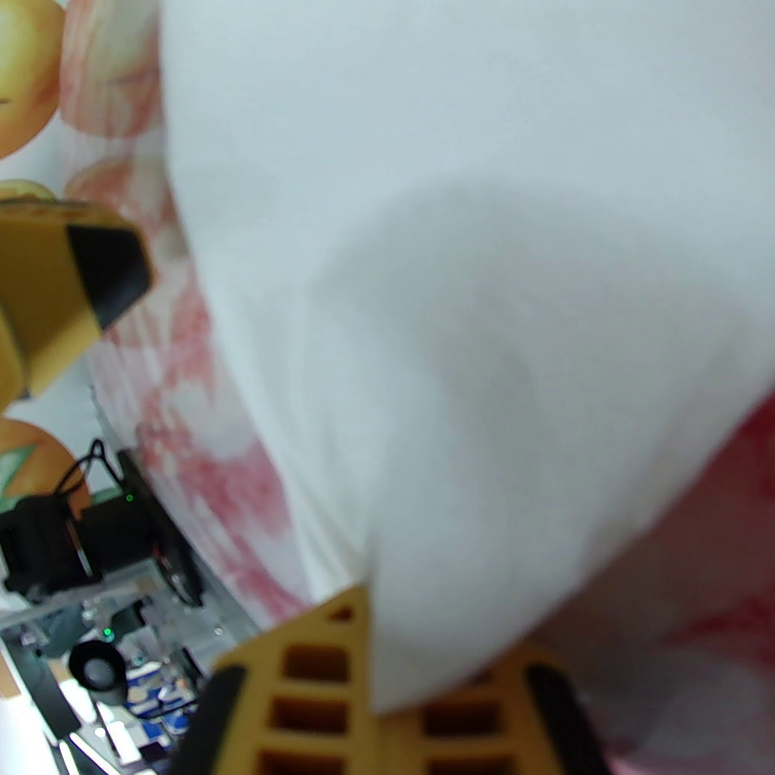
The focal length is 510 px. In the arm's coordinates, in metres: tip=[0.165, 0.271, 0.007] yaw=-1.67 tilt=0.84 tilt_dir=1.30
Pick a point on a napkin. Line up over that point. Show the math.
Napkin: pixel (503, 266)
Where the gripper would land: (434, 594)
Offset right in the image ≈ 0.013 m
Offset up in the image ≈ 0.067 m
Image right, in the arm's axes = (cos(yaw), sin(yaw)) = (cos(-1.67), sin(-1.67)) = (-0.099, -0.995)
Image up, in the arm's axes = (-sin(yaw), cos(yaw)) = (0.995, -0.099)
Move = offset right × image right + offset up × image up = 0.013 × (-0.099, -0.995) + 0.067 × (0.995, -0.099) = (0.065, -0.020) m
Goal = tip + move = (0.165, 0.271) + (0.065, -0.020) = (0.230, 0.251) m
Distance to move = √(0.065² + (-0.020)²) = 0.068 m
Lined up before moving (within 0.02 m)? 0.068 ≥ 0.02, so no
